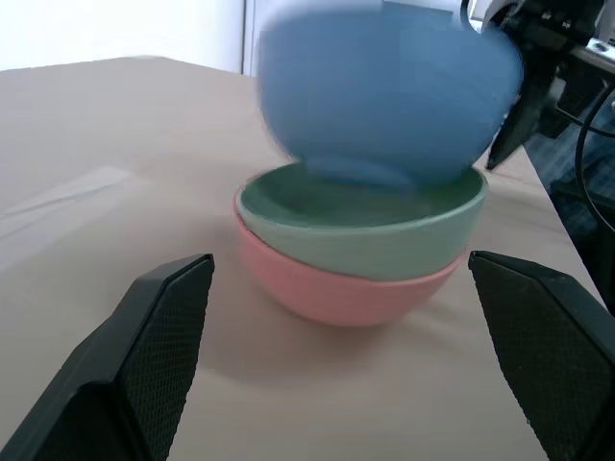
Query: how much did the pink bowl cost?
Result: can't tell from the photo
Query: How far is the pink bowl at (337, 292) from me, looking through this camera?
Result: 6.3 inches
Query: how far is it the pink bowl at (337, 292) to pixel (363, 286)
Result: 0.5 inches
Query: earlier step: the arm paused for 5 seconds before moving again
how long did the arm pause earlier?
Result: 5 seconds
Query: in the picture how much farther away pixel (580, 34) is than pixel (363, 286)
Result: 1.2 inches
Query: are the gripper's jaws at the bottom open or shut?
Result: open, spread apart
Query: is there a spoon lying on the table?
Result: no, there's no spoon on the table.
